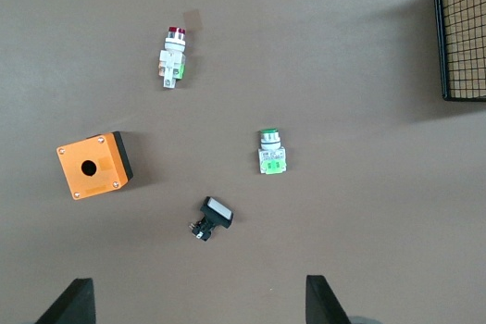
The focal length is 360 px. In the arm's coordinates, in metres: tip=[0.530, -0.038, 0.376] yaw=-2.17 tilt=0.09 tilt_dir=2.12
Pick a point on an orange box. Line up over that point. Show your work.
Orange box: pixel (95, 163)
Going straight down, the gripper lands at: (227, 148)
Offset right in the image ≈ -0.176 m
Offset up in the image ≈ -0.006 m
Image right, in the arm's axes = (cos(yaw), sin(yaw)) = (cos(-2.17), sin(-2.17)) = (-0.564, -0.826)
Image up, in the arm's axes = (-sin(yaw), cos(yaw)) = (0.826, -0.564)
Move = offset right × image right + offset up × image up = -0.176 × (-0.564, -0.826) + (-0.006) × (0.826, -0.564) = (0.094, 0.149) m
Goal = tip + move = (0.530, -0.038) + (0.094, 0.149) = (0.624, 0.111) m
Length of the move = √(0.094² + 0.149²) = 0.176 m
Lined up before the move (within 0.02 m)? 0.176 ≥ 0.02, so no
